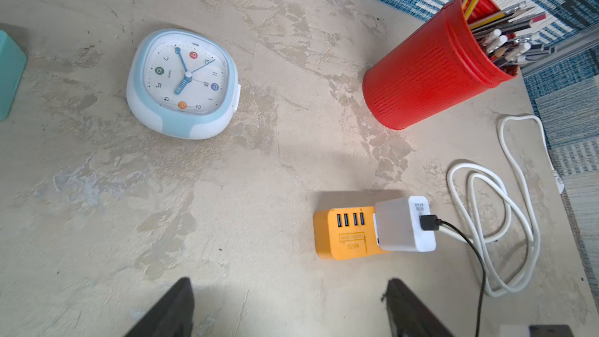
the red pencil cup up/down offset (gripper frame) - Up 3 cm
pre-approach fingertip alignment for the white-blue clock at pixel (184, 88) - Left 10 cm; up 2 cm
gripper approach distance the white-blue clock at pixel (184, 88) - 18 cm
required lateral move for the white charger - Right
